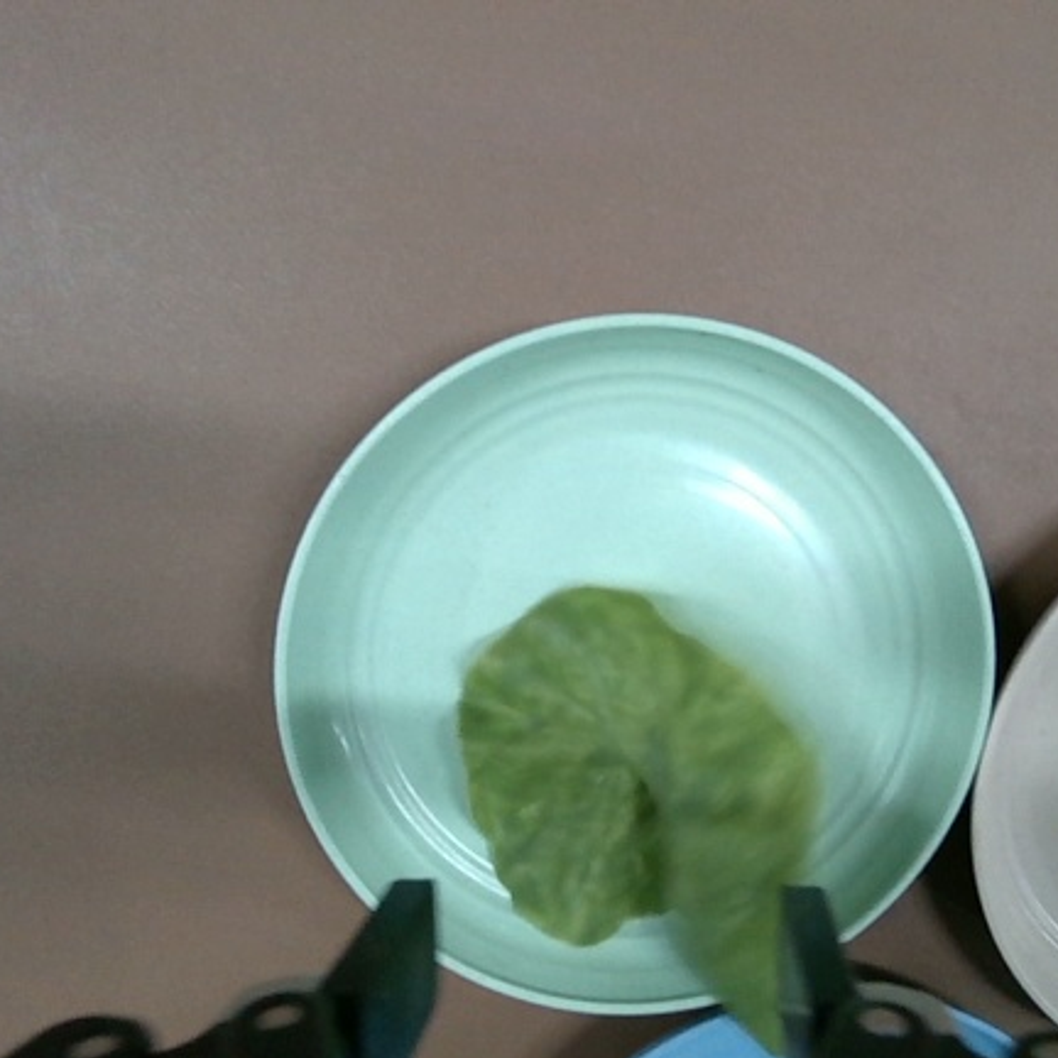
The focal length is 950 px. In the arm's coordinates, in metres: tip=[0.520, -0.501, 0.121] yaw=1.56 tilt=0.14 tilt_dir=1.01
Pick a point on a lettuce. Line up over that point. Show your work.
Lettuce: at (637, 797)
Where the gripper would land: (585, 758)
Error right in the image ≈ 0.014 m
Error up in the image ≈ -0.012 m
Image right, in the arm's axes = (cos(yaw), sin(yaw)) = (cos(1.56), sin(1.56)) = (0.011, 1.000)
Image up, in the arm's axes = (-sin(yaw), cos(yaw)) = (-1.000, 0.011)
Move = error right × image right + error up × image up = 0.014 × (0.011, 1.000) + (-0.012) × (-1.000, 0.011) = (0.012, 0.014) m
New position = tip + move = (0.520, -0.501) + (0.012, 0.014) = (0.532, -0.487) m
Distance to move = √(0.012² + 0.014²) = 0.018 m
Lined up to begin with (within 0.02 m)? 0.018 < 0.02, so yes
